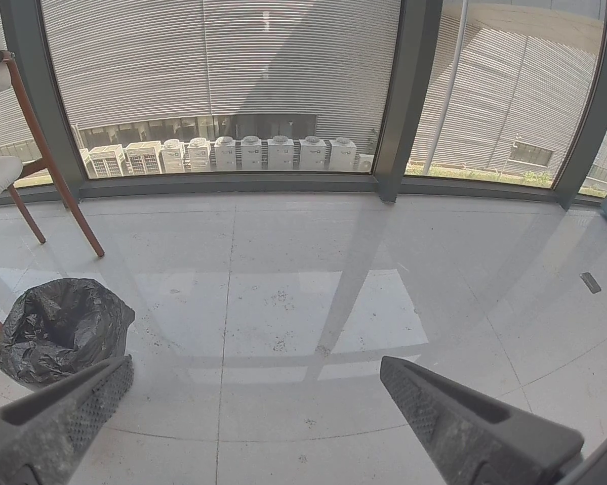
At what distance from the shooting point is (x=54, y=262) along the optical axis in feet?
2.230

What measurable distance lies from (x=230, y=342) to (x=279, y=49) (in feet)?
3.247

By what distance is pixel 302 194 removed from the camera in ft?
3.804

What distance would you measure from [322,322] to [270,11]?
3.385 feet

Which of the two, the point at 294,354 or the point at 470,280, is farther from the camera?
the point at 470,280

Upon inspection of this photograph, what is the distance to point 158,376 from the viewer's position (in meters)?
0.516

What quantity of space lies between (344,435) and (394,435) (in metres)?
0.111

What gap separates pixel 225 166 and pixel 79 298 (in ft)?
2.824

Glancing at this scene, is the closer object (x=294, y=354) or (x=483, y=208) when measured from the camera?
(x=294, y=354)

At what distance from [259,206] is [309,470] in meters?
0.906

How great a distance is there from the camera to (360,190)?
121.1 cm

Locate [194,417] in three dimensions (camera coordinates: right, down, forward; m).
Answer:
(-0.221, 0.380, 0.466)

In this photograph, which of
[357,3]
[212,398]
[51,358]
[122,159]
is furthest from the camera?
[122,159]

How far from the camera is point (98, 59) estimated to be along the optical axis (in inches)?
26.72

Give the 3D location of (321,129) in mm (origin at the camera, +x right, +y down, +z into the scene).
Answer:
(87, -480, 1065)

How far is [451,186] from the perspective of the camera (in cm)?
123.6

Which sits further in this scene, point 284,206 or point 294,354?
point 284,206

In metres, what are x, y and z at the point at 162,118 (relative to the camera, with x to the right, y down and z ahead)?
(-0.570, -0.518, 0.911)

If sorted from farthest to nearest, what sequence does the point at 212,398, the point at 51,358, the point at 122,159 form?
the point at 122,159
the point at 212,398
the point at 51,358

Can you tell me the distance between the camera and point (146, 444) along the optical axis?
1.304 feet

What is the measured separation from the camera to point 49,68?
60.2 centimetres

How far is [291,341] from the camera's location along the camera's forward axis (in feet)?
2.104

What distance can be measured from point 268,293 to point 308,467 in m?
0.454
